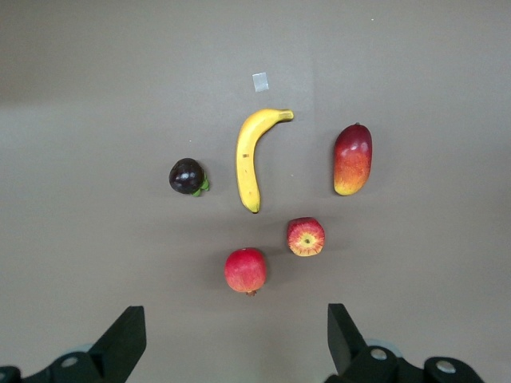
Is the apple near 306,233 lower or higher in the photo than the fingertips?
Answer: Higher
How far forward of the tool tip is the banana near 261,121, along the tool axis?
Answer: 37.0 centimeters
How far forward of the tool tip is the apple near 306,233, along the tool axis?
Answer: 36.1 centimeters
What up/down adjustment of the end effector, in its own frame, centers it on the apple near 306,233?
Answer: Down: 3.5 centimeters
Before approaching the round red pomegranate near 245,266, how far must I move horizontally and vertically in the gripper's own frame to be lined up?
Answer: Left: 1.2 centimeters and down: 9.6 centimeters
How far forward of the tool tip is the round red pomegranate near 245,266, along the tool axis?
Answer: 36.9 centimeters
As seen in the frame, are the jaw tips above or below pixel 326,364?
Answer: Above
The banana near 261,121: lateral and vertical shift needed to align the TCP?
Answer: Right: 1.6 centimeters and up: 15.3 centimeters
